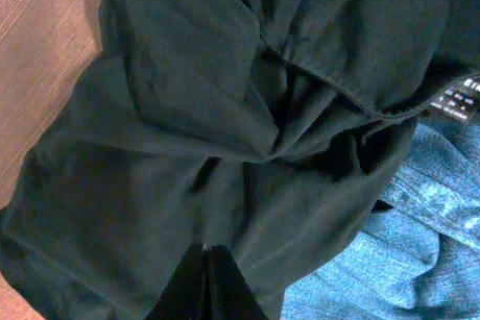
the cloth at (435, 267) gripper-relative location - 13.7 centimeters to the right, 8.3 centimeters down, 8.0 centimeters forward
lens-to-dark green garment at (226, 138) distance - 16.9 centimeters
the dark green garment side-to-side offset from the gripper axis - 1.0 centimeters to the right
